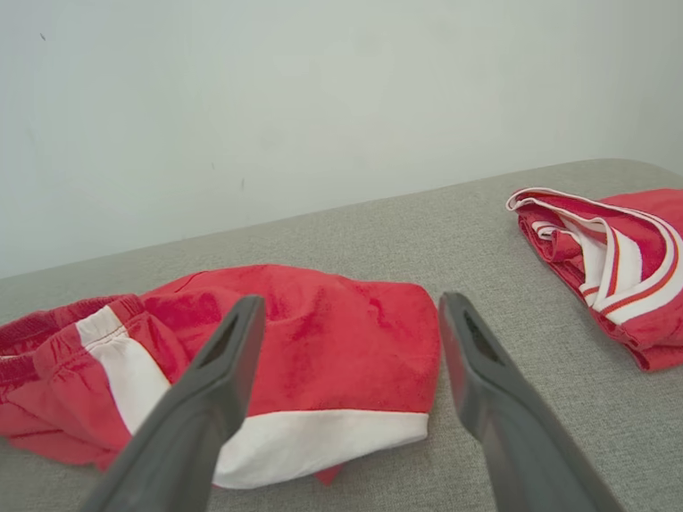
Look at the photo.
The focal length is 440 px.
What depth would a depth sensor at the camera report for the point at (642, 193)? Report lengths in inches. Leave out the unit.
12.7
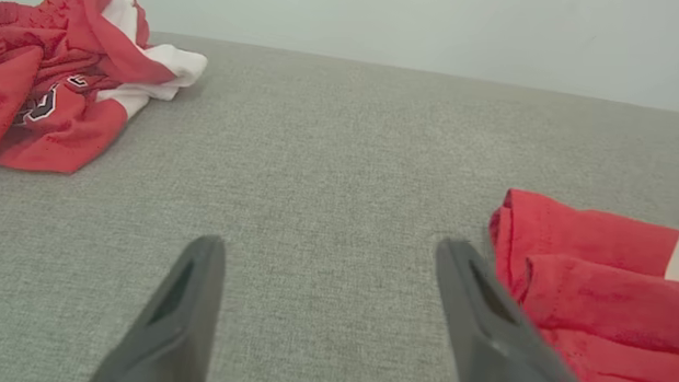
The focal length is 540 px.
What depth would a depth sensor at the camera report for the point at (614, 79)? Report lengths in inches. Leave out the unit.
25.0
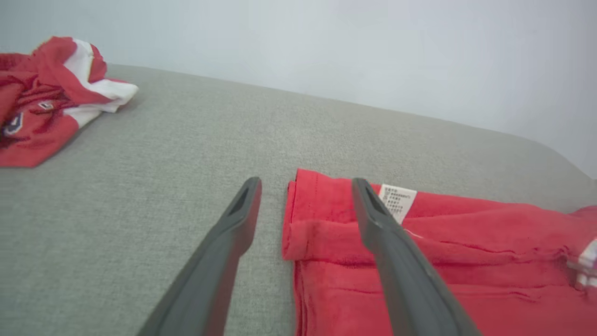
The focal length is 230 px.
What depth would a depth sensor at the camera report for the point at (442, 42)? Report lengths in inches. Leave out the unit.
19.9
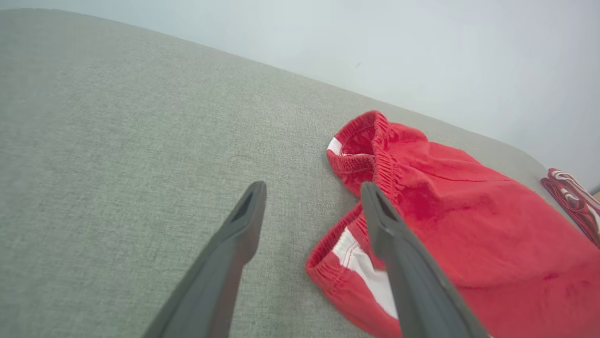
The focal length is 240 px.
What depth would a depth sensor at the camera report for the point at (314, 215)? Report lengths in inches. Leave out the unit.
7.4
